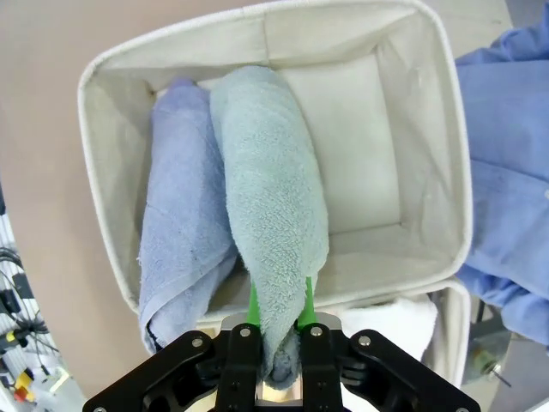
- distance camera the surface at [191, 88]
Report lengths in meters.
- 0.289 meters.
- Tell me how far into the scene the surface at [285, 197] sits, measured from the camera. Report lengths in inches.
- Looks like 6.1 inches.
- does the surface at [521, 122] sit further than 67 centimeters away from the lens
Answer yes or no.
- No
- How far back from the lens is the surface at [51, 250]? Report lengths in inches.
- That's 14.9 inches.
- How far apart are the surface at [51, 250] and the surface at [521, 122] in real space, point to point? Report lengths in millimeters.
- It's about 659 millimeters.
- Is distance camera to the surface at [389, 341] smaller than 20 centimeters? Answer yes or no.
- Yes
